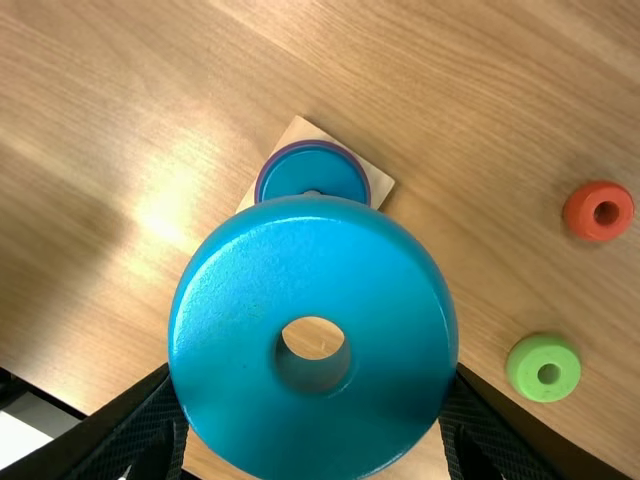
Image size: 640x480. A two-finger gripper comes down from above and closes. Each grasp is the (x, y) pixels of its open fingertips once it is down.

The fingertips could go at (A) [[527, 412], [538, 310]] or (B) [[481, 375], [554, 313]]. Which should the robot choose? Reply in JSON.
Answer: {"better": "A", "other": "slips"}

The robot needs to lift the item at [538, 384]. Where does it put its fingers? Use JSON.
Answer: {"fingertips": [[502, 394], [573, 331]]}

